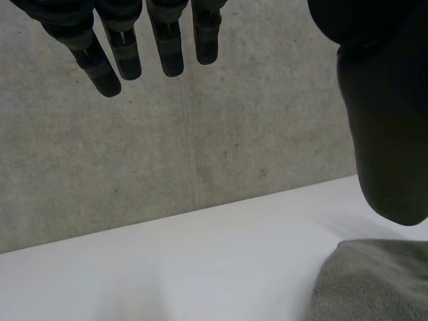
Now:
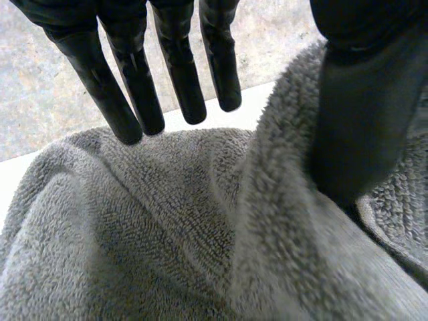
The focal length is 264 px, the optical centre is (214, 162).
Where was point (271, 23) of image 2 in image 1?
[290, 140]
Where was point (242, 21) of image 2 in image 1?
[264, 138]
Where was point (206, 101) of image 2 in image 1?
[224, 206]
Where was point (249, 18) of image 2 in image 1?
[270, 135]
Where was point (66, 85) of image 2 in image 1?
[100, 185]
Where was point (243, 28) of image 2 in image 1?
[264, 144]
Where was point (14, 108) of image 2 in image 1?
[51, 202]
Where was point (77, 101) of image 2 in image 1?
[107, 199]
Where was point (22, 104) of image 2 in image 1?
[59, 199]
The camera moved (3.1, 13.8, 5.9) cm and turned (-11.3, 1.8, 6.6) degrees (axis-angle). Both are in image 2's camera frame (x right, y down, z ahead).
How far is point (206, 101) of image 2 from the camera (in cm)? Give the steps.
Match in image 1: (224, 206)
Lens distortion: small
Corrected for the turn = (224, 206) rotated by (11.3, -1.8, -6.6) degrees = (218, 153)
Shift in y = 153 - 101 = 52 px
Pixels from centre = 153 - 162 = -9 px
Depth = (focal length · move down - pixels from centre · move ahead) / shift = (264 · 13.8 - (-9) · 5.9) / 52 = (3643.2 - (-53.1)) / 52 = 3696.3 / 52 = 71.1 cm
